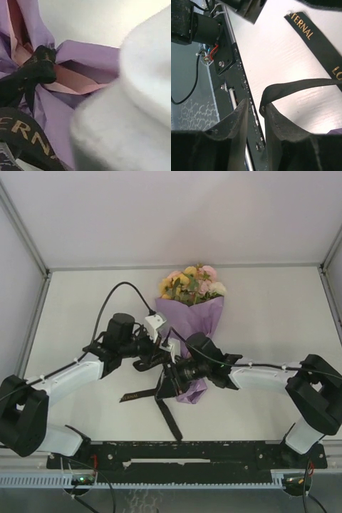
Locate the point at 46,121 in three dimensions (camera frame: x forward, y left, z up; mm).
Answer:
(211, 24, -22)

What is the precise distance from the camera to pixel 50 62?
20.0cm

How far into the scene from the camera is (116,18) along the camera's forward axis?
0.31 metres

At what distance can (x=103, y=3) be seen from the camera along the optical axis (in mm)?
306

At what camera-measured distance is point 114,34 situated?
30.4cm

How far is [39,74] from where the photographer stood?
193mm

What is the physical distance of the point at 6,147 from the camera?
0.403ft

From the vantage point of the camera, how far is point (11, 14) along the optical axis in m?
0.21

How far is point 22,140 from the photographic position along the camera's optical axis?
13.8cm

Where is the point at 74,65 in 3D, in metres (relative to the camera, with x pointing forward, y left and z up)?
(0.215, 0.007, 0.012)

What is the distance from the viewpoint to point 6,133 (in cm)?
13.5
